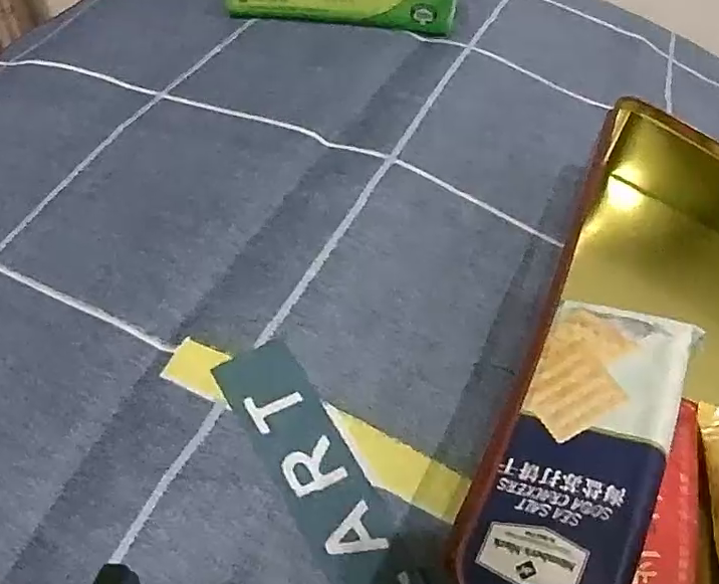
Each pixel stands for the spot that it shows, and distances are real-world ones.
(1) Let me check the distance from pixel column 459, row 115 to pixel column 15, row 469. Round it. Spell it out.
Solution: twenty-five centimetres
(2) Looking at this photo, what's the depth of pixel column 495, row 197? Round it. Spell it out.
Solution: twenty-seven centimetres
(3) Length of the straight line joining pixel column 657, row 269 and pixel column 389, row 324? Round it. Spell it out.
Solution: thirteen centimetres
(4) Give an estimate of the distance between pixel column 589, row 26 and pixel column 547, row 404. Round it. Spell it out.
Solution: thirty-three centimetres
